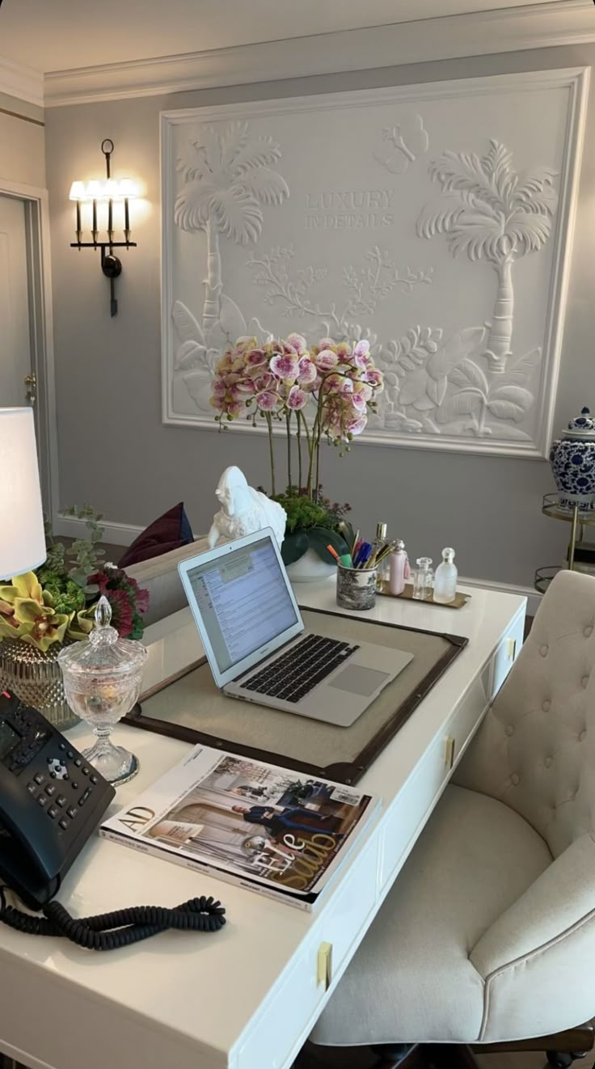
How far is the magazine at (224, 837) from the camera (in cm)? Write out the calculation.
Endpoints: (101, 832), (379, 802)
True span ~ 34.1 cm
Span in pixels = sqrt((379 - 101)**2 + (832 - 802)**2) = 280 px
Focal length ~ 770 px
Distance = focal length * true span / span in pixels = 770 * 34.1 / 280 = 93.8 cm
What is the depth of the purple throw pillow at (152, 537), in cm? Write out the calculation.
Endpoints: (117, 564), (192, 532)
True span ~ 24.7 cm
Span in pixels = sqrt((192 - 117)**2 + (564 - 532)**2) = 82 px
Distance = focal length * true span / span in pixels = 770 * 24.7 / 82 = 231.9 cm
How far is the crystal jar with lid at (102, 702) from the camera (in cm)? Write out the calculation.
Endpoints: (106, 598), (95, 768)
True span ~ 22.5 cm
Span in pixels = sqrt((106 - 95)**2 + (768 - 598)**2) = 170 px
Distance = focal length * true span / span in pixels = 770 * 22.5 / 170 = 101.9 cm
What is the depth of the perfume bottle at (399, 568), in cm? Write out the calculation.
Endpoints: (400, 540), (399, 596)
True span ~ 13.4 cm
Span in pixels = sqrt((400 - 399)**2 + (596 - 540)**2) = 56 px
Distance = focal length * true span / span in pixels = 770 * 13.4 / 56 = 184.2 cm
